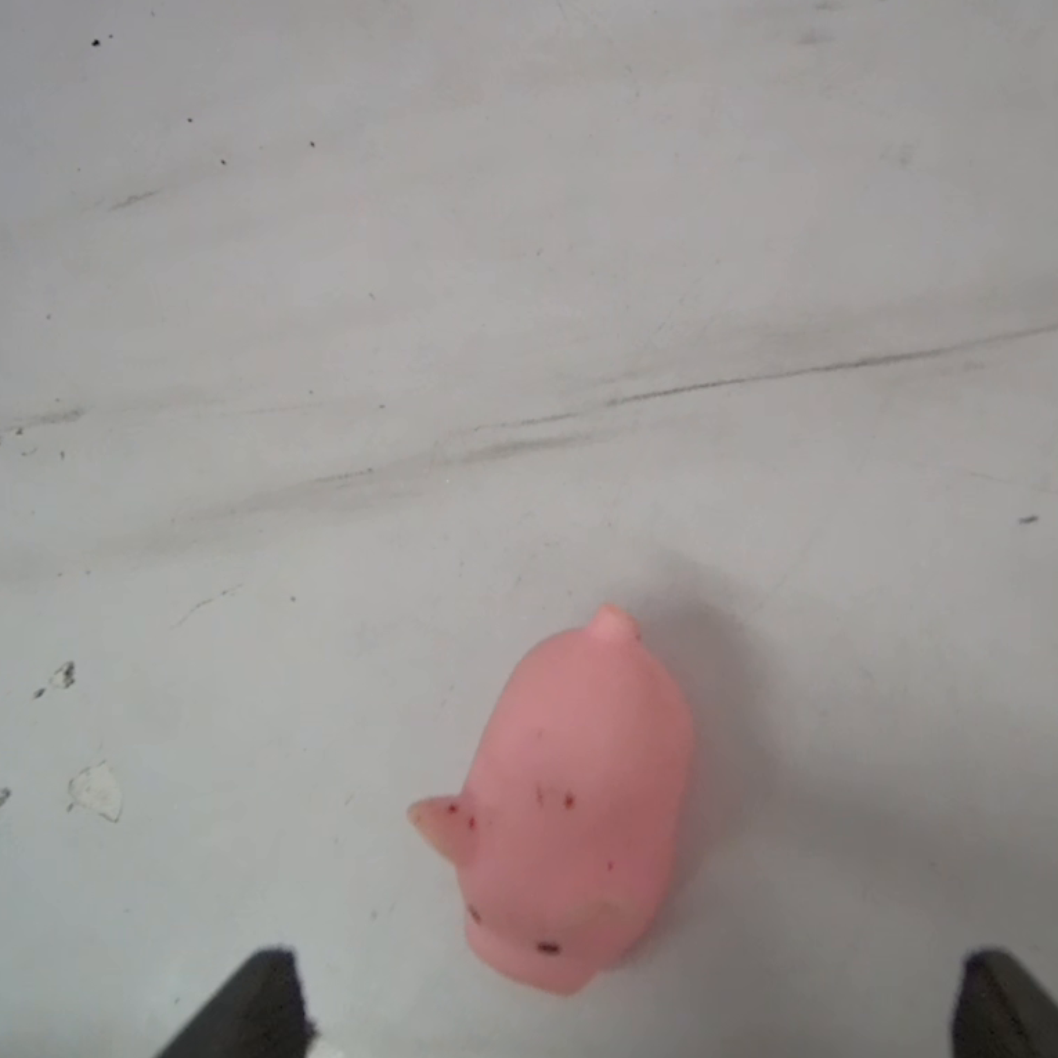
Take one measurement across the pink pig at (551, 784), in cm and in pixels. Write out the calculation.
Physical size ≈ 3.1 cm
Edge pixels: (483, 733), (670, 874)
Size in pixels = √((670 − 483)² + (874 − 733)²) = 234 px
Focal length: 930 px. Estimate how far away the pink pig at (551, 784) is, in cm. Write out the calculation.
Depth = focal length × physical size / size in pixels = 930 × 3.1 / 234 = 12.3 cm
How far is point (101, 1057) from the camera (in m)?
0.16
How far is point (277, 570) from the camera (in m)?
0.18
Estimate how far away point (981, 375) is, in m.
0.15
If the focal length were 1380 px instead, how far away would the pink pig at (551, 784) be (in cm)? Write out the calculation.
Depth = focal length × physical size / size in pixels = 1380 × 3.1 / 234 = 18.3 cm
